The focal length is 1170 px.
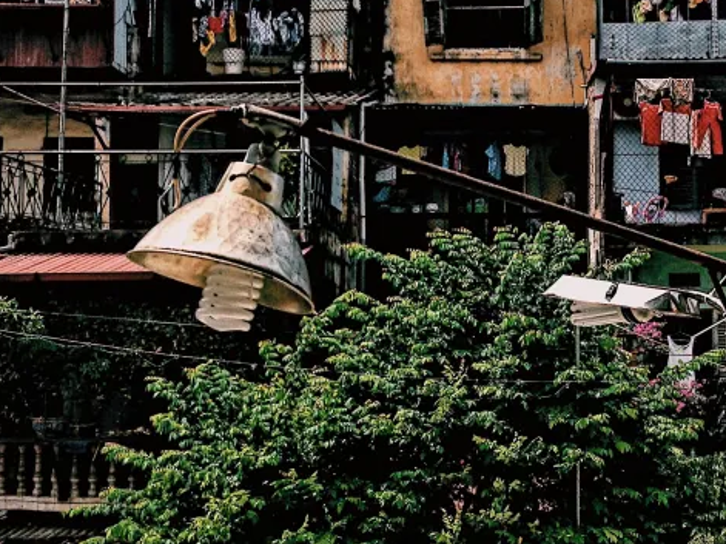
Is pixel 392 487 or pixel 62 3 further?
pixel 62 3

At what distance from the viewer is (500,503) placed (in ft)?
39.3

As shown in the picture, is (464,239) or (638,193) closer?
(464,239)

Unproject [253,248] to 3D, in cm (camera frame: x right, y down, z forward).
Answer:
(-39, -8, 431)

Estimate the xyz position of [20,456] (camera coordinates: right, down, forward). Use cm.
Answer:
(-457, 248, 1643)

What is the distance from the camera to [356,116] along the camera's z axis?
2025cm

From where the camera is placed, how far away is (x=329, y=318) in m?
13.5

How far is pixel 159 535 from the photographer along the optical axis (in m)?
12.2

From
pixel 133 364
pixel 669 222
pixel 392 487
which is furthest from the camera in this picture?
pixel 669 222

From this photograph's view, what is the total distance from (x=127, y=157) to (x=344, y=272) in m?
4.98

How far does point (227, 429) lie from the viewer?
1280 cm

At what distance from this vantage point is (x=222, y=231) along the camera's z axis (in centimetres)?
432

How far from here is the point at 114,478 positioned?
52.6 ft

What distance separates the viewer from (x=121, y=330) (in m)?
16.2

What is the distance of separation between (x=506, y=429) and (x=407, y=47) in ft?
34.7

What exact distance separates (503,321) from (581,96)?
9064mm

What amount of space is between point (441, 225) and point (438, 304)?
7.25 meters

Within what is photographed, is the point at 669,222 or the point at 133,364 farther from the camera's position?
the point at 669,222

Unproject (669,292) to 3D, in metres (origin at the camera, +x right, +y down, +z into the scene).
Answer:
(1.60, 0.11, 5.99)

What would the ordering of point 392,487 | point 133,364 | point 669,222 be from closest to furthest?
point 392,487 < point 133,364 < point 669,222

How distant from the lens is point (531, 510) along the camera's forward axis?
12.3 m

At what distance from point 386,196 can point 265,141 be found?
1638cm

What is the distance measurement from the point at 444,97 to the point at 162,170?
5.17 meters
